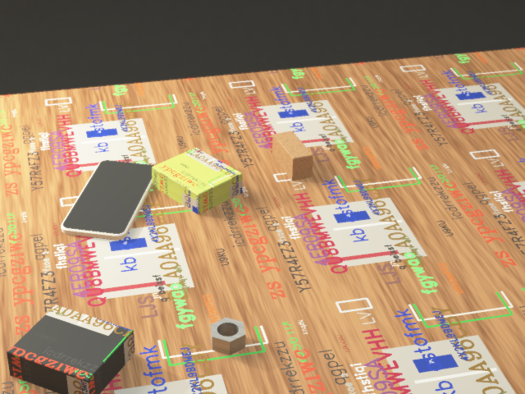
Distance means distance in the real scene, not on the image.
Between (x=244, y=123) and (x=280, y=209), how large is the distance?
214 mm

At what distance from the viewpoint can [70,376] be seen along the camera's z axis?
935mm

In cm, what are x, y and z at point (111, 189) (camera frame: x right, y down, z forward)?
(-17.8, -0.9, 123.7)

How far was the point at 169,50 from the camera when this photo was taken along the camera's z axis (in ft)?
11.250

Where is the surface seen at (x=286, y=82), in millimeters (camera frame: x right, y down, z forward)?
(35, -164, 1503)

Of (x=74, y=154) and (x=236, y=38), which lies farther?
(x=236, y=38)

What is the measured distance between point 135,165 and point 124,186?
5.0 centimetres

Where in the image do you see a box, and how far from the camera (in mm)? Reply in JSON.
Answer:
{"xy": [292, 155], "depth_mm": 1263}

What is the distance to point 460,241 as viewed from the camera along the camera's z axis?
117.2cm

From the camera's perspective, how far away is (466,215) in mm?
1217

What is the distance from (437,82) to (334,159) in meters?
0.277

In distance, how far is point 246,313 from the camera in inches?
41.63

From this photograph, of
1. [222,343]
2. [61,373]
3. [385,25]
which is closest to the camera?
[61,373]

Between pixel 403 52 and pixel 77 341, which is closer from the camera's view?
pixel 77 341

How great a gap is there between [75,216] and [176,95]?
0.333m

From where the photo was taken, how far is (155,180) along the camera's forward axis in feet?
4.092

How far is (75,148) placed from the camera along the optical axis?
1.334m

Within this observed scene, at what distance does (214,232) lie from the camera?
3.867 feet
